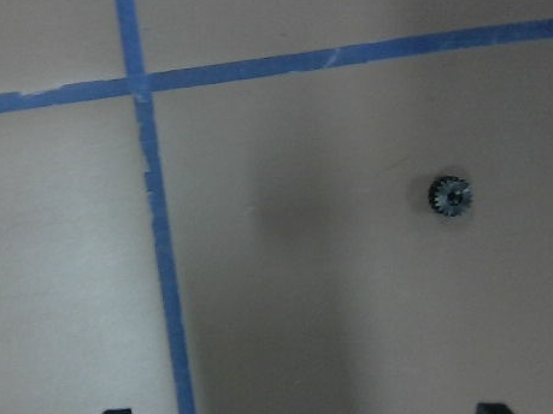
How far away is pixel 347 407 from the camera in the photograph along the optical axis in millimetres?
329

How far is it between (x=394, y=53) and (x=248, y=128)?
87 mm

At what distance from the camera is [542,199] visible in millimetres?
317

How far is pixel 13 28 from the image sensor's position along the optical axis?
29.0 cm

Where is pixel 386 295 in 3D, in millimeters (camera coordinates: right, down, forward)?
(62, 51, 320)

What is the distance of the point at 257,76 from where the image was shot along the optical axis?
30.0 cm

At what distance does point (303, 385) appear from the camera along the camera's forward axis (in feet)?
1.069

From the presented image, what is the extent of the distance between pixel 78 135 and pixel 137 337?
0.388 feet

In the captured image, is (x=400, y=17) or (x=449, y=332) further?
(x=449, y=332)

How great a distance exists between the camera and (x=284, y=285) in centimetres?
31.7

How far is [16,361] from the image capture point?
31.5 cm

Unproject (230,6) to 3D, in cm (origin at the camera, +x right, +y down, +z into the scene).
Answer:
(-2.4, -10.5, 29.5)

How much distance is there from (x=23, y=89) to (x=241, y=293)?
0.162 metres

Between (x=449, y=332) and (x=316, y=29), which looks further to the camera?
(x=449, y=332)

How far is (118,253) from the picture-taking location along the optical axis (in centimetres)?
30.9

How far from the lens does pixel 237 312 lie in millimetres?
318

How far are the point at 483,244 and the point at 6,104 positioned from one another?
0.273 meters

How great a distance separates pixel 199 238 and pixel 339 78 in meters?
0.116

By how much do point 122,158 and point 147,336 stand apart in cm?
10.3

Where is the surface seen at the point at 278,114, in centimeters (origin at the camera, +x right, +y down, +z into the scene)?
(0.1, -5.0, 30.3)
